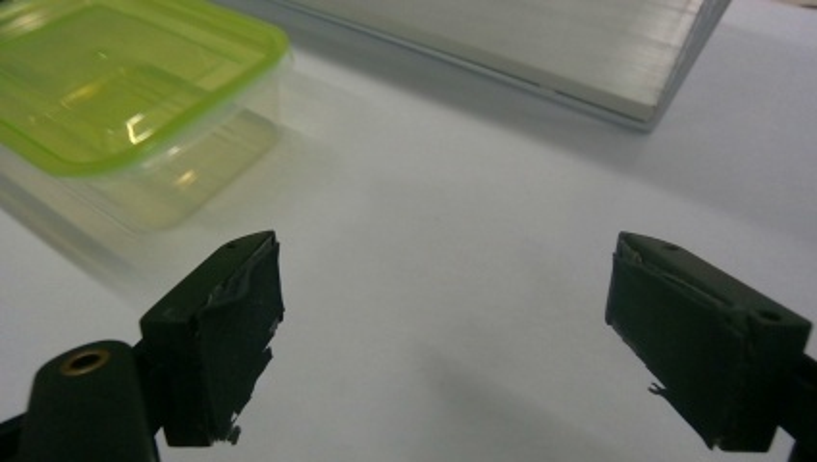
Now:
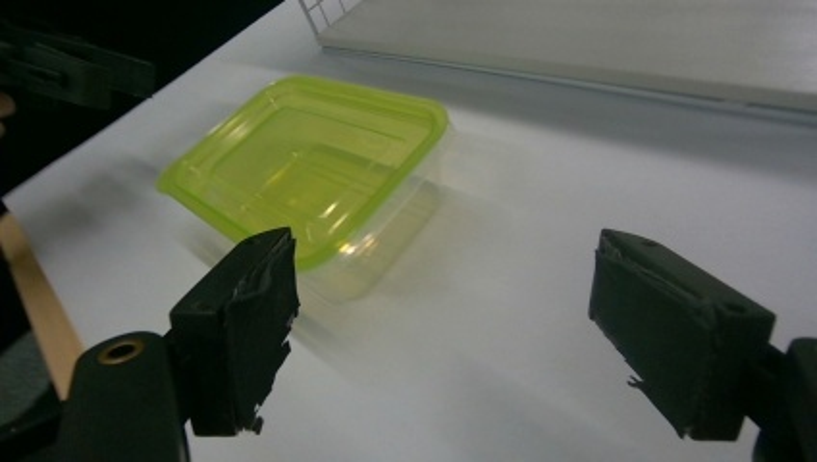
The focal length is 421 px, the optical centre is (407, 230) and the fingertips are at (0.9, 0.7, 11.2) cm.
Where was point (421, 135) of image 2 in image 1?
[254, 59]
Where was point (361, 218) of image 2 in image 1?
[165, 132]
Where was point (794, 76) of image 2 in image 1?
[608, 78]
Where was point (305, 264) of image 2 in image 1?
[83, 170]
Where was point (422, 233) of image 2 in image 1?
[251, 168]
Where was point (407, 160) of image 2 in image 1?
[232, 76]
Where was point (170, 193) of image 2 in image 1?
out of view
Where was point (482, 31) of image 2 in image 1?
out of view
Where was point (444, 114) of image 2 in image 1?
[284, 42]
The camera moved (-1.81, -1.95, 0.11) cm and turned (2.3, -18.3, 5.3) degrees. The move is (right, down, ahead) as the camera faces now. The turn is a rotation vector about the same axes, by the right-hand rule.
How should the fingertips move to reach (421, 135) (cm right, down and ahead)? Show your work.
Same point in image 1: (254, 59)
Lens distortion: small
Without the rotation = (254, 59) rotated by (-2.3, 18.3, -5.3) degrees = (383, 96)
Disparity in y = 96 − 135 = -39 px
Pixels from centre = 96 − 230 = -134 px
Depth = (focal length × move down − pixels from centre × move ahead) / disparity = (421 × (-1.95) − (-134) × 0.11) / (-39) = (-820.95 − (-14.74)) / (-39) = -806.21 / (-39) = 20.7 cm
Right of the camera = (x − centre x) × depth / focal length = (421 − 407) × 20.7 / 421 = 0.7 cm
Down from the camera = (y − centre y) × depth / focal length = (135 − 230) × 20.7 / 421 = -4.7 cm
Offset = (right, down, depth) − fingertips = (0.7, -4.7, 20.7) − (0.9, 0.7, 11.2) = (-0.2, -5.4, 9.5) cm
Would closing now pinch that exact spot? no
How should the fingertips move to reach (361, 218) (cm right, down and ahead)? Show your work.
Same point in image 1: (165, 132)
Lens distortion: small
Without the rotation = (165, 132) rotated by (-2.3, 18.3, -5.3) degrees = (316, 174)
Disparity in x = 316 − 361 = -45 px
Pixels from centre = 316 − 407 = -91 px
Depth = (focal length × move right − pixels from centre × move ahead) / disparity = (421 × (-1.81) − (-91) × 0.11) / (-45) = (-762.01 − (-10.01)) / (-45) = -752 / (-45) = 16.7 cm
Right of the camera = (x − centre x) × depth / focal length = (361 − 407) × 16.7 / 421 = -1.8 cm
Down from the camera = (y − centre y) × depth / focal length = (218 − 230) × 16.7 / 421 = -0.5 cm
Offset = (right, down, depth) − fingertips = (-1.8, -0.5, 16.7) − (0.9, 0.7, 11.2) = (-2.7, -1.2, 5.5) cm
Would closing now pinch that exact spot? no
